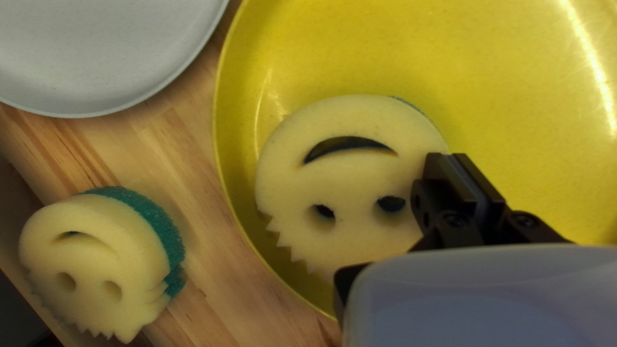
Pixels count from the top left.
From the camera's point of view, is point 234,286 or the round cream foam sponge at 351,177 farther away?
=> Point 234,286.
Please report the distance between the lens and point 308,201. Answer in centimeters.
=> Approx. 17.2 centimeters.
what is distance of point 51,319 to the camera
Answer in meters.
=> Approx. 0.297 meters.
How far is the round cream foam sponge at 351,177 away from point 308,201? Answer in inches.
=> Approx. 1.0 inches.
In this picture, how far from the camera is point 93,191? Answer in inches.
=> Approx. 9.3 inches.
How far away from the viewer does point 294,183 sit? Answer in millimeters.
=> Approx. 168 millimeters.
